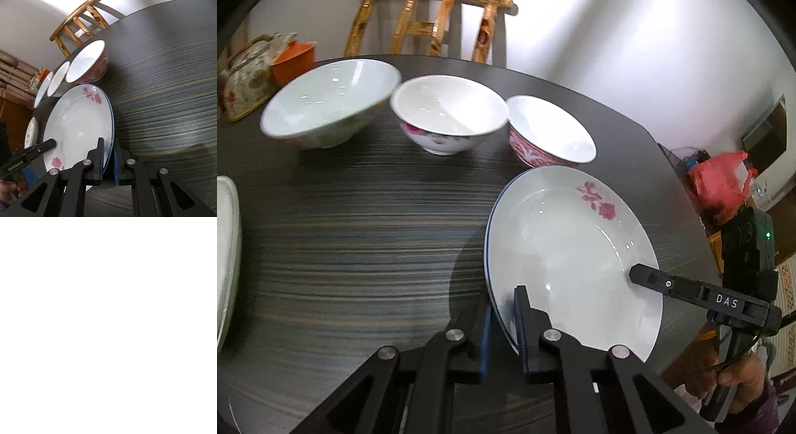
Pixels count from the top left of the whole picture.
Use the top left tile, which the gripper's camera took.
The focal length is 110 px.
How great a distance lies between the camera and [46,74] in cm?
47.0

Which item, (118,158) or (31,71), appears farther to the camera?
(31,71)

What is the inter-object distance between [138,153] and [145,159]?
1.1cm

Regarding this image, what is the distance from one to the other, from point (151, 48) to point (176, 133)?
15.3cm

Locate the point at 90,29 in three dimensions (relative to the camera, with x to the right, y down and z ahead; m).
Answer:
(-0.108, -0.483, 0.517)

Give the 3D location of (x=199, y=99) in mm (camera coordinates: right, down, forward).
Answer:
(104, -12, 91)

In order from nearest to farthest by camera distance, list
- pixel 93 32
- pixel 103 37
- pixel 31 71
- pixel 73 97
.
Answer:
pixel 73 97
pixel 103 37
pixel 93 32
pixel 31 71

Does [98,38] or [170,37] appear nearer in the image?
[170,37]

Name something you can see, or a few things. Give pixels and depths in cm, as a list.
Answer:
- plate (79, 124): 17.5 cm

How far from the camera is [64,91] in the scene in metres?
0.261

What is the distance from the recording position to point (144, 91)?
14.4 centimetres

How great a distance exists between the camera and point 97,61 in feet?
0.560

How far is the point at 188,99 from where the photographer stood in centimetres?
9.9

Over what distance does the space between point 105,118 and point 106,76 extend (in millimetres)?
103

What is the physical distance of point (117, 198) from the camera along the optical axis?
10.1cm

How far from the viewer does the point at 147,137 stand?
116 millimetres

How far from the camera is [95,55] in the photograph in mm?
228

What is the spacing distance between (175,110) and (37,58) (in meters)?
1.064
